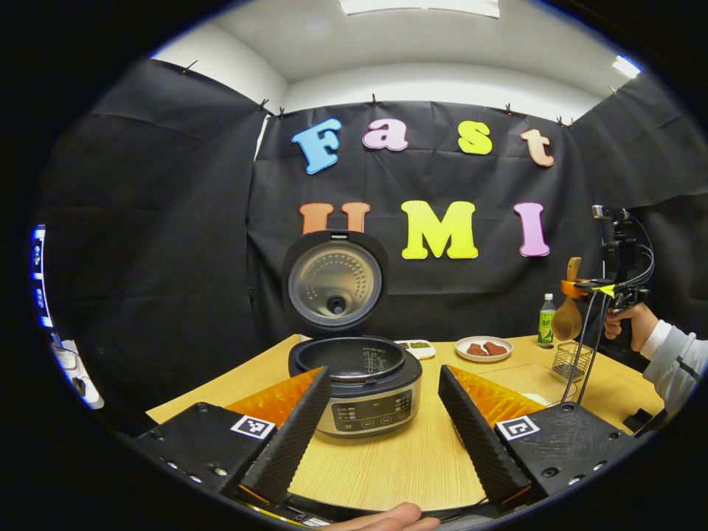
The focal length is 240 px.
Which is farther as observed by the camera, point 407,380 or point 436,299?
point 436,299

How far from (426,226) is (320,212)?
0.497 meters

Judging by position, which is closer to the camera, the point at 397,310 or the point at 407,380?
the point at 407,380

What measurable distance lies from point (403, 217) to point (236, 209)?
0.792 m

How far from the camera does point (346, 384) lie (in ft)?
1.002

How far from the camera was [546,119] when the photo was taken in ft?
2.631

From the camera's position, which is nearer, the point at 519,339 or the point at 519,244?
the point at 519,339

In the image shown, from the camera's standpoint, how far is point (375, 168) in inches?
41.31

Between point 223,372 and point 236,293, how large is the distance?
1.392ft

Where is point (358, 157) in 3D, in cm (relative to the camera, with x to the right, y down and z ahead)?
(0.4, -60.6, 105.5)

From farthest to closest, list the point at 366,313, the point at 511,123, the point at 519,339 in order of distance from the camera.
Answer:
the point at 511,123 → the point at 519,339 → the point at 366,313

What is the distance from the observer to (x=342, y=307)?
0.499 m

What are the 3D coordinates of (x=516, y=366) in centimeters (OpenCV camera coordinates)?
(46.2, 34.1, 50.7)

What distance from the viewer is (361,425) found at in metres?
0.286

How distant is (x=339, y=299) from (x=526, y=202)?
1046 millimetres

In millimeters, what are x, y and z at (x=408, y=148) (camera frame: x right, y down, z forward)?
(248, -664, 1014)

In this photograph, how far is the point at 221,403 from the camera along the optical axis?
1.204ft

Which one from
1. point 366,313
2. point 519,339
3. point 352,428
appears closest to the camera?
point 352,428

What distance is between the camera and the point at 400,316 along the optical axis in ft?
3.287

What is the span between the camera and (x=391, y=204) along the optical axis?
3.427ft

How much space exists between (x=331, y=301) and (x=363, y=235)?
0.554 feet

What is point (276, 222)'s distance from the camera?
106.6 centimetres

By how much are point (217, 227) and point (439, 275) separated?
101.9cm
